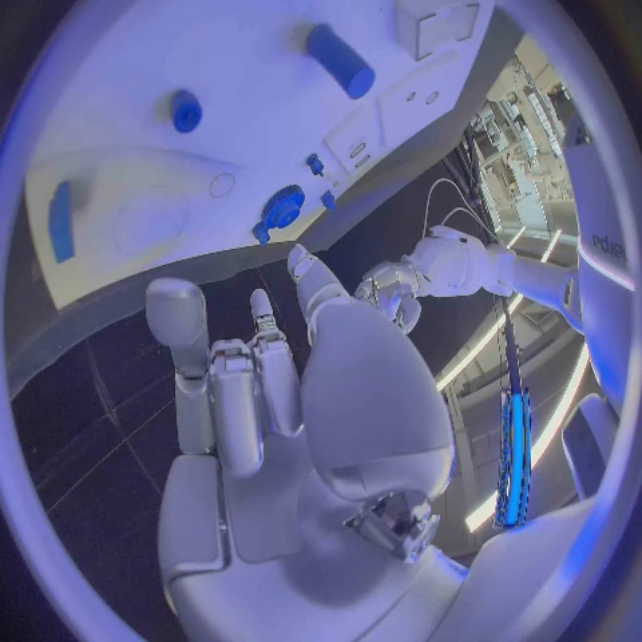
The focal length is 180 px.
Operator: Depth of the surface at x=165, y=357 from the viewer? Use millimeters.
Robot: Roughly 538 mm from the viewpoint.
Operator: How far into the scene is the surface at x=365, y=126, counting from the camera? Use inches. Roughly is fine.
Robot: Estimated at 6 in.
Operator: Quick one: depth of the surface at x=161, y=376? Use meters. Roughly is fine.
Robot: 0.51 m or so.
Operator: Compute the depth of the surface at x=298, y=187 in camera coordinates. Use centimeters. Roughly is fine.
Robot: Depth: 20 cm.
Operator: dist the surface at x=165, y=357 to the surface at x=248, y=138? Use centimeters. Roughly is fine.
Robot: I get 72 cm.
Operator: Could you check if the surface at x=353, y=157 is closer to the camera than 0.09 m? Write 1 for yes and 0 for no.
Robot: 0
